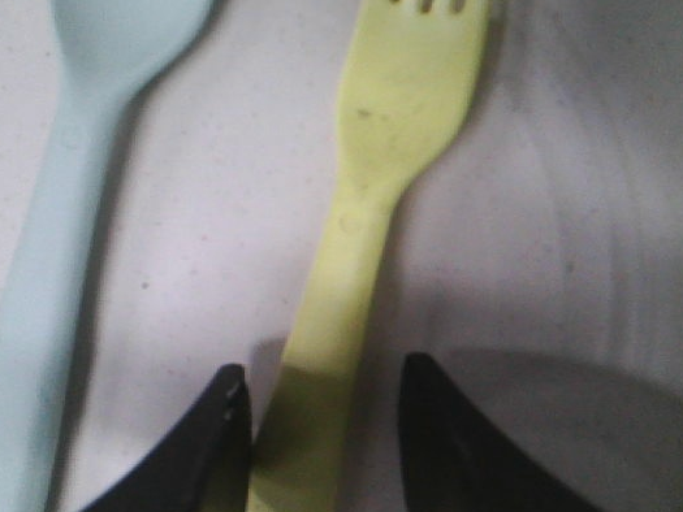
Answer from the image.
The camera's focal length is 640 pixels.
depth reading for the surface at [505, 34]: 12.0 centimetres
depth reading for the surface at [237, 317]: 12.9 centimetres
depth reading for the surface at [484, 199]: 12.2 centimetres
